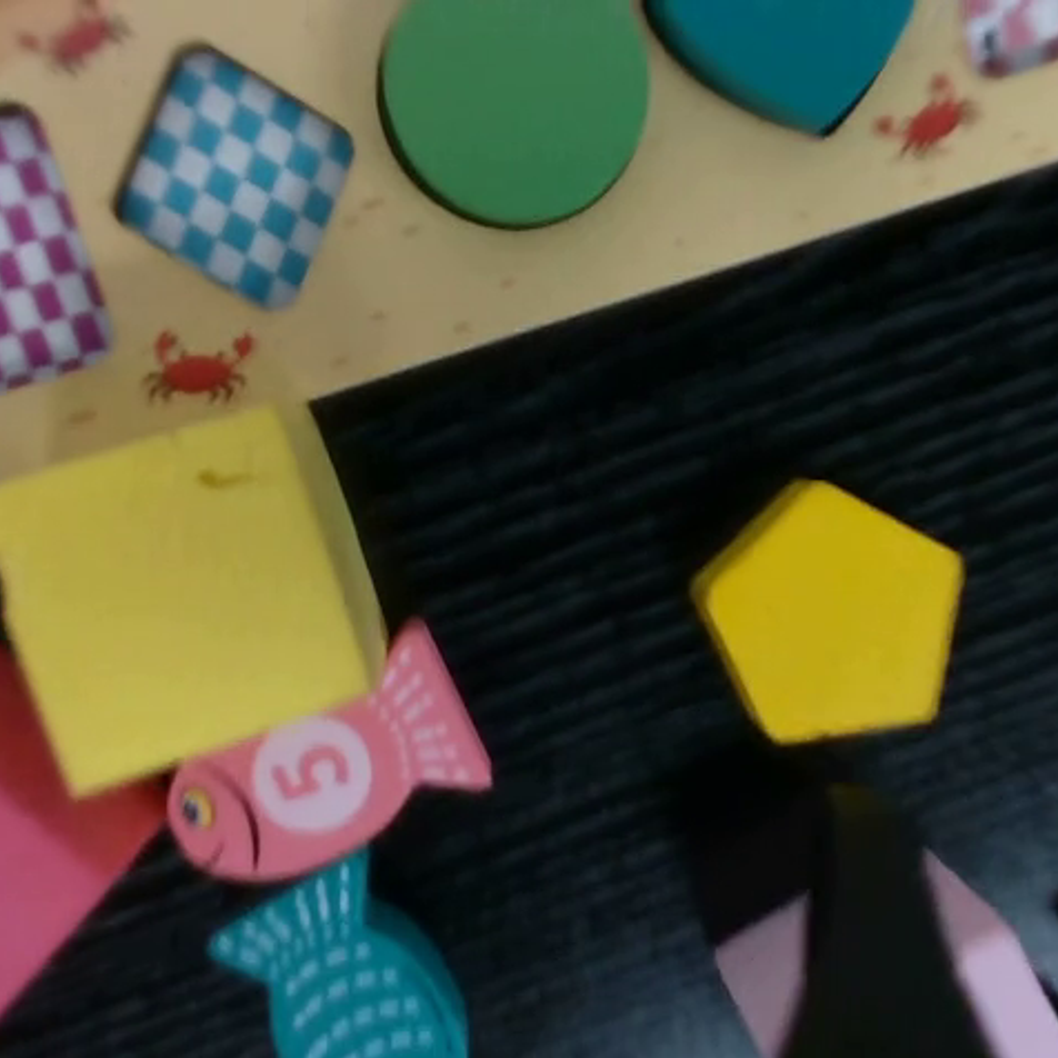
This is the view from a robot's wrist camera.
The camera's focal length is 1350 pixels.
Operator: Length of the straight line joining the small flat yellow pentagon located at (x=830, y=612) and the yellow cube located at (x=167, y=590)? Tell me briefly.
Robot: approx 83 mm
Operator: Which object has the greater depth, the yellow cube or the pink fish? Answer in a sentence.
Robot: It's the pink fish.
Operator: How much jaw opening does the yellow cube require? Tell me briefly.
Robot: Something like 41 mm.
